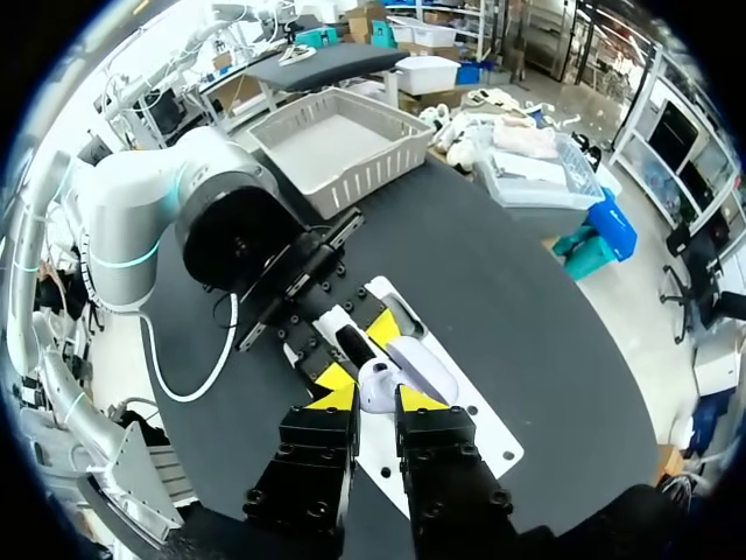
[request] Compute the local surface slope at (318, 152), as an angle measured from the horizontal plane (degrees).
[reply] roughly 1 degree
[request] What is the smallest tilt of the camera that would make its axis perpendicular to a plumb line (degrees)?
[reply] roughly 64 degrees
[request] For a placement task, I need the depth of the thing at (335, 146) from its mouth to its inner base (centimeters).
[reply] roughly 8 centimetres
